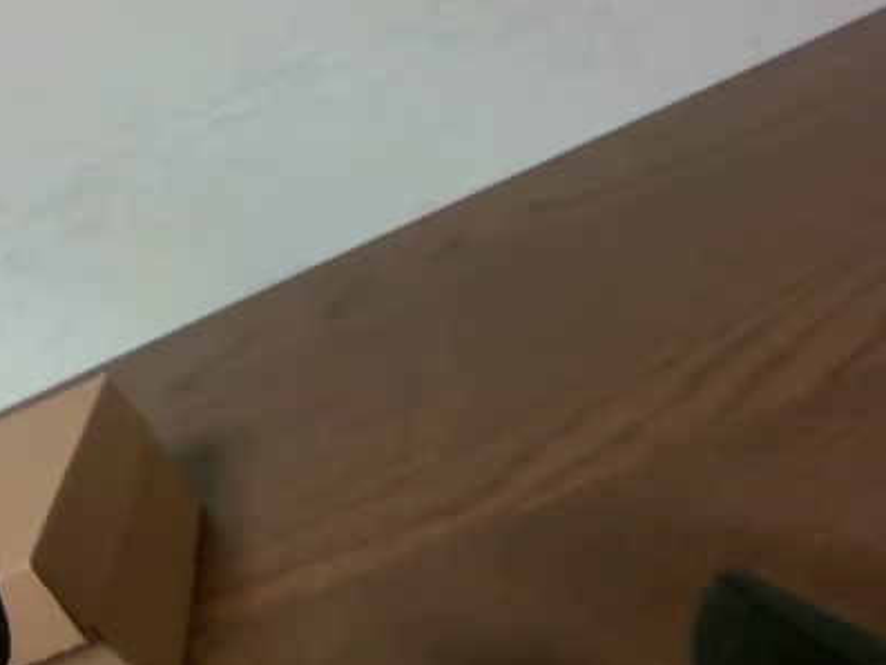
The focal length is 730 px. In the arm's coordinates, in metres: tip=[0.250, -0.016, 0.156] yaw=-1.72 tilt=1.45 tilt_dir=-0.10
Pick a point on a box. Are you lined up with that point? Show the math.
Box: at (45, 500)
Going straight down, the gripper lands: below the image
Offset right in the image ≈ -0.157 m
Offset up in the image ≈ 0.150 m
Image right, in the arm's axes = (cos(yaw), sin(yaw)) = (cos(-1.72), sin(-1.72)) = (-0.149, -0.989)
Image up, in the arm's axes = (-sin(yaw), cos(yaw)) = (0.989, -0.149)
Move = offset right × image right + offset up × image up = -0.157 × (-0.149, -0.989) + 0.150 × (0.989, -0.149) = (0.172, 0.133) m
Goal = tip + move = (0.250, -0.016) + (0.172, 0.133) = (0.422, 0.117) m
Distance to move = √(0.172² + 0.133²) = 0.217 m
Lined up (within 0.02 m)? 0.217 ≥ 0.02, so no
